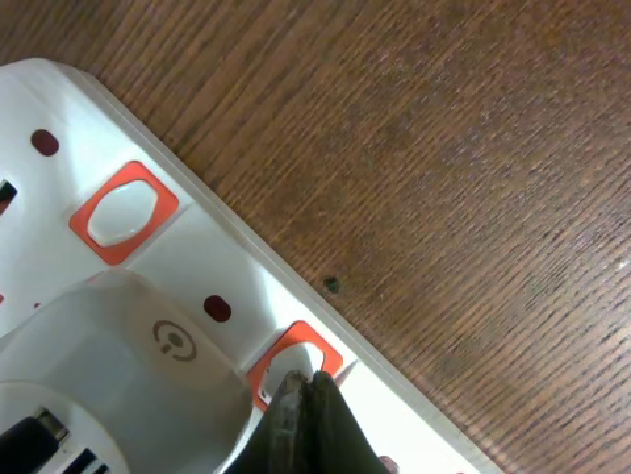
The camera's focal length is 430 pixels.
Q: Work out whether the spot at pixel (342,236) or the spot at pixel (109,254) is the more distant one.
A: Looking at the spot at pixel (342,236) and the spot at pixel (109,254), the one further back is the spot at pixel (342,236).
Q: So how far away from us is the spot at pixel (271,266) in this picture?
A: The camera sees the spot at pixel (271,266) at a depth of 4.1 in.
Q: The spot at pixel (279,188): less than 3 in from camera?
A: no
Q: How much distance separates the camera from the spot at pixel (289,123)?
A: In this image, the depth of the spot at pixel (289,123) is roughly 4.6 in.
